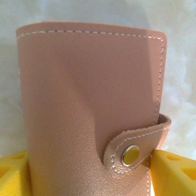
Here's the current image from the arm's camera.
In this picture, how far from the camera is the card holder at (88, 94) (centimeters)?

6.2 centimeters

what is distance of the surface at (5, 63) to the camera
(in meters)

0.081 meters

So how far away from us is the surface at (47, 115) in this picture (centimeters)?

6.0 centimeters

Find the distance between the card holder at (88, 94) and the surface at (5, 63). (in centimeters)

5.1 centimeters

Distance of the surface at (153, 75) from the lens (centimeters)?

7.6 centimeters

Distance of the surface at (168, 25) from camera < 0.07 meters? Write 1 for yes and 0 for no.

0

